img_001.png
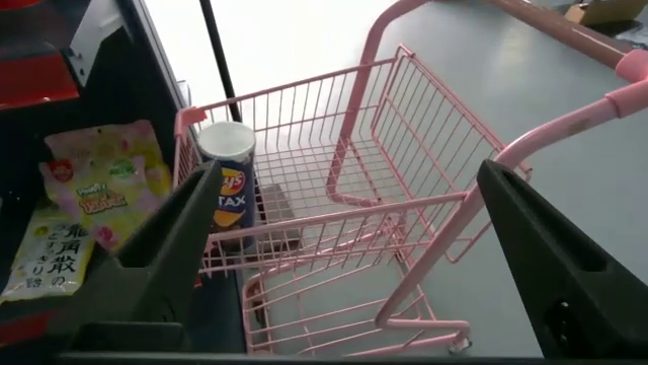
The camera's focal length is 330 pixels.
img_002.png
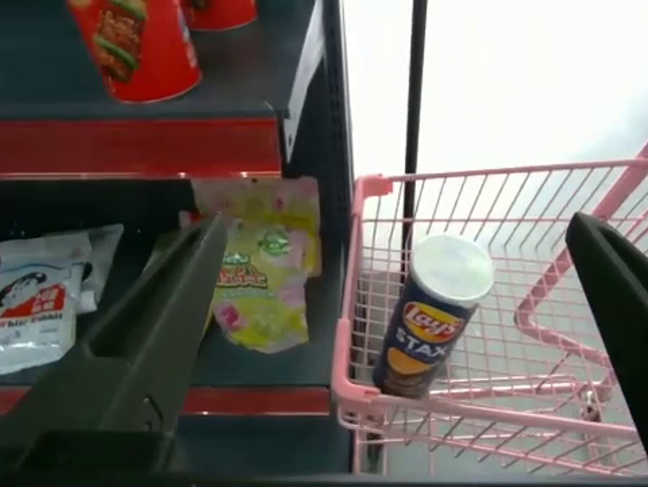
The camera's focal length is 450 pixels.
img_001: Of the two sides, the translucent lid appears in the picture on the left.
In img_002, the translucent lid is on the right.
